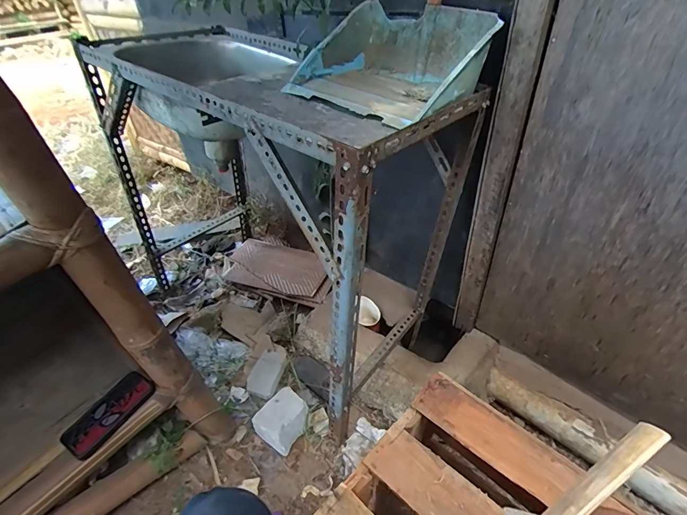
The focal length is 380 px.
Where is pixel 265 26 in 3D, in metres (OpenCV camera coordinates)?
(-0.226, -0.671, 1.100)

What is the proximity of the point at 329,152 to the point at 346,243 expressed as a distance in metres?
0.14

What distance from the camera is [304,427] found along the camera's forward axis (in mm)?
969

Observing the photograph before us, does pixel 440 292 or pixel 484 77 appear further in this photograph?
pixel 440 292

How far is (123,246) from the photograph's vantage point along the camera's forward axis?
1594 millimetres

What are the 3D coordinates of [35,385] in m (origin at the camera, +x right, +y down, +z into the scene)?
(-0.663, 0.275, 0.813)

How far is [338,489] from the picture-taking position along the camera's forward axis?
56.7 cm

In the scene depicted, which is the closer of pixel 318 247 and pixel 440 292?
pixel 318 247

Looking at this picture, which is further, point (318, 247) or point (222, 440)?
point (222, 440)

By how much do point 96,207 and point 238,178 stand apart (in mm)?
945

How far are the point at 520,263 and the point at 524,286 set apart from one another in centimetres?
6.3

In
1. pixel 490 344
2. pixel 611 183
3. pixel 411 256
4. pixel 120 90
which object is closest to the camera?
pixel 611 183

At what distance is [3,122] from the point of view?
1.596 feet

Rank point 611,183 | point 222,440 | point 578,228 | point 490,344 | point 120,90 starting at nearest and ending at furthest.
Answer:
point 611,183, point 578,228, point 120,90, point 222,440, point 490,344

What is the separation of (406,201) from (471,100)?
414 mm

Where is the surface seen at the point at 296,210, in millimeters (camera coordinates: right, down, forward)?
(-75, -75, 600)

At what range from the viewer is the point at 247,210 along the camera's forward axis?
140.5 centimetres

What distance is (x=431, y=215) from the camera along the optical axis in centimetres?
102.7

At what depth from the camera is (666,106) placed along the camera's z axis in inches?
22.24

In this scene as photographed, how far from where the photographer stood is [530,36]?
2.010ft

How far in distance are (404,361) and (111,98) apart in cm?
96.8

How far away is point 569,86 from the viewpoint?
0.64 m

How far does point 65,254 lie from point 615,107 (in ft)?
2.88
